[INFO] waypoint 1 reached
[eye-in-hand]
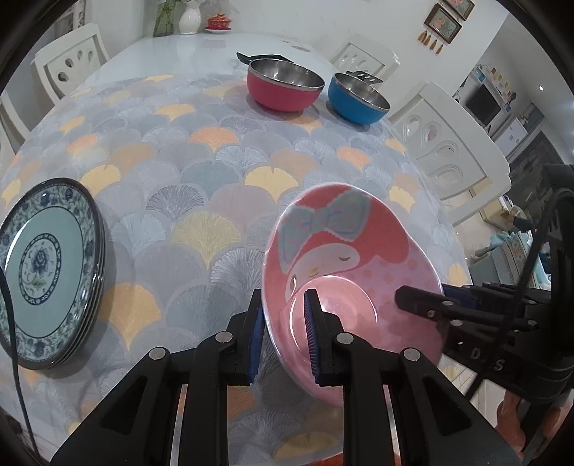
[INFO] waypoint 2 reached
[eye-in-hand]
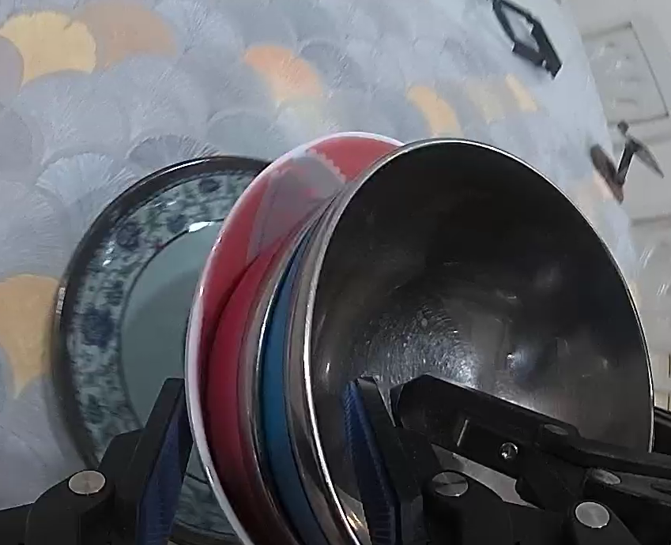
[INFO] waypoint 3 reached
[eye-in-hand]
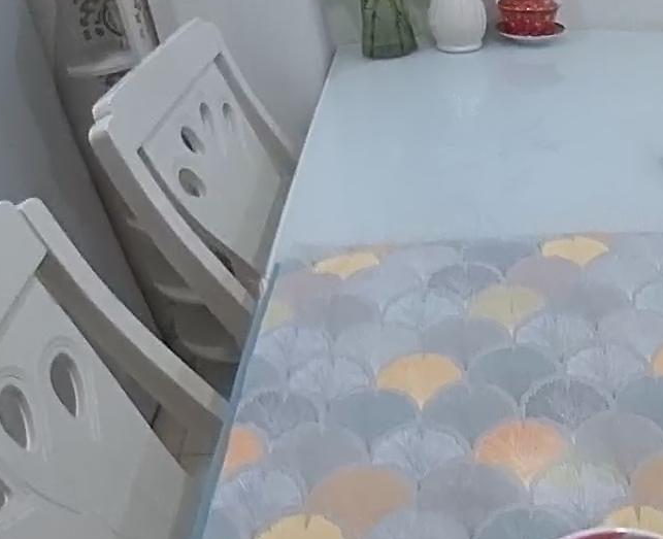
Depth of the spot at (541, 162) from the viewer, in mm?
643
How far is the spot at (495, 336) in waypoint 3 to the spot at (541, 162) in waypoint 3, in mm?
289
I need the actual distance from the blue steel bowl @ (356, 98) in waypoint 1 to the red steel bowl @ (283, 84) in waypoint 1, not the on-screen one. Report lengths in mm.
129
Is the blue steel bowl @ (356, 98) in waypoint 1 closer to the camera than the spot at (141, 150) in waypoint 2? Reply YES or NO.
NO.
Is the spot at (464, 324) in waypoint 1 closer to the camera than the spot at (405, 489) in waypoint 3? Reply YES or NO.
YES.
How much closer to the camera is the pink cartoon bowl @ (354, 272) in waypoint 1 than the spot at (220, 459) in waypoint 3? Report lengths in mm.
212
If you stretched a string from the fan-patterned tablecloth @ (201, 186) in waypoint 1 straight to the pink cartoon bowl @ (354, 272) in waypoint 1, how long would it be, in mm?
159
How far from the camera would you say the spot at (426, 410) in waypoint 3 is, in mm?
389
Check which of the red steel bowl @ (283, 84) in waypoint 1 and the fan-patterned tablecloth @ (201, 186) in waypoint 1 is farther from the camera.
red steel bowl
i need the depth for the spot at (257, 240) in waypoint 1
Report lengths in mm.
184
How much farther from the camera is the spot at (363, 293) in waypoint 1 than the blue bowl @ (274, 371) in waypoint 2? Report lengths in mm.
87
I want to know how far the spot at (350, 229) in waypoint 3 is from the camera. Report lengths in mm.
595
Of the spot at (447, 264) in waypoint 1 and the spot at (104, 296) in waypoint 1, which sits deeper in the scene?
spot at (447, 264) in waypoint 1
